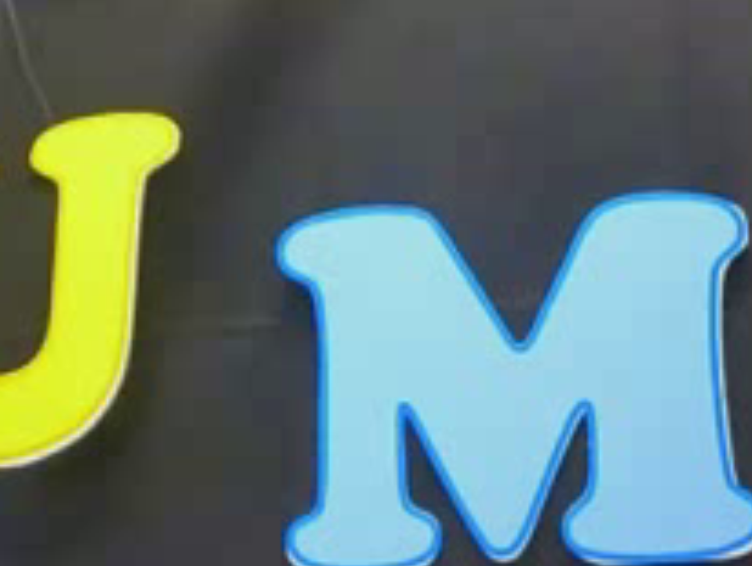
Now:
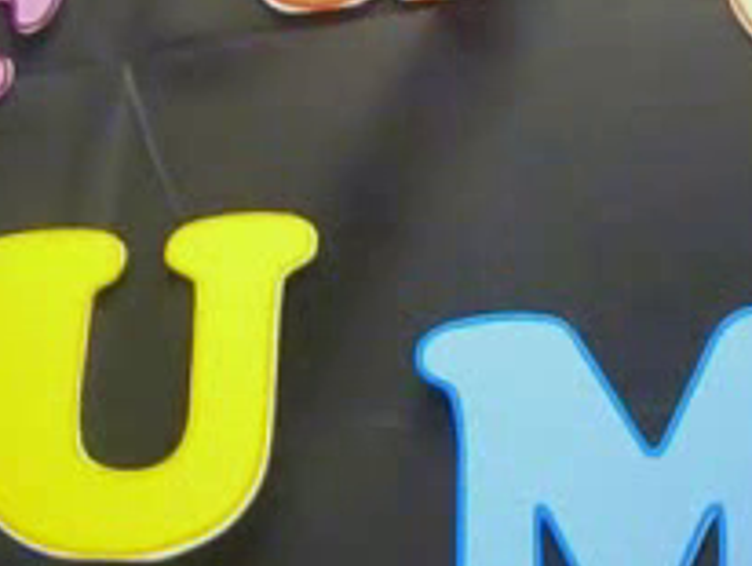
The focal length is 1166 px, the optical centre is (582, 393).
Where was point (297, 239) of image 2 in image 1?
[160, 137]
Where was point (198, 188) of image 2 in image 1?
[66, 91]
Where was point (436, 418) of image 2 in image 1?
[298, 315]
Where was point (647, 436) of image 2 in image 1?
[514, 331]
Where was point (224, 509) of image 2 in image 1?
[84, 412]
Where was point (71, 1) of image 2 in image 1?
out of view
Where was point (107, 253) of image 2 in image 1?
out of view
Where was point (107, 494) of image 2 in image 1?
out of view
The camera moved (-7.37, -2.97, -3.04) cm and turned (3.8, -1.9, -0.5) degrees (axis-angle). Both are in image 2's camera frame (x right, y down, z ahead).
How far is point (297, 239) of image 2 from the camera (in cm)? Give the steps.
Same point in image 1: (160, 137)
Lens distortion: too large to triangulate
Depth by eye ≈ 93.2 cm
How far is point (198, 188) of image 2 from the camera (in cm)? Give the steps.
Same point in image 1: (66, 91)
Lens distortion: too large to triangulate
Depth by eye ≈ 95.0 cm
